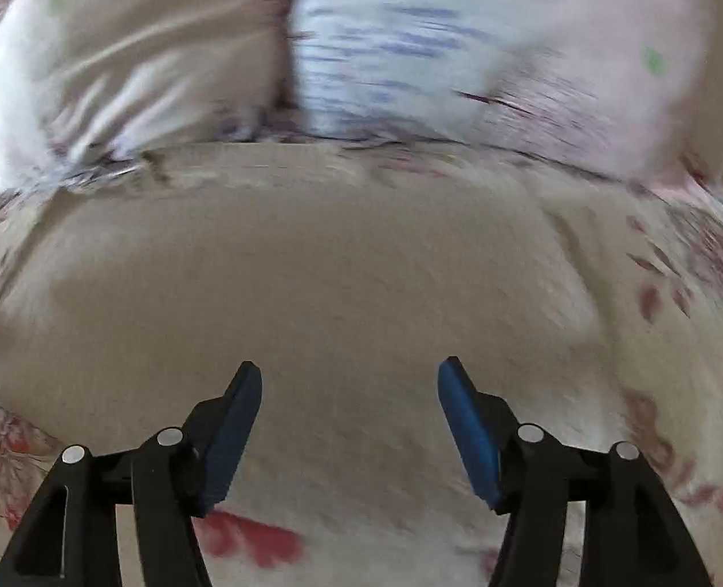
### Quick one: depth of pixel [464, 444] in cm?
~8.9 cm.

### Quick one: depth of pixel [64, 200] in cm?
~26.6 cm.

### Quick one: depth of pixel [552, 110] in cm?
~22.3 cm.

### Quick one: depth of pixel [331, 467] in cm?
~14.3 cm.

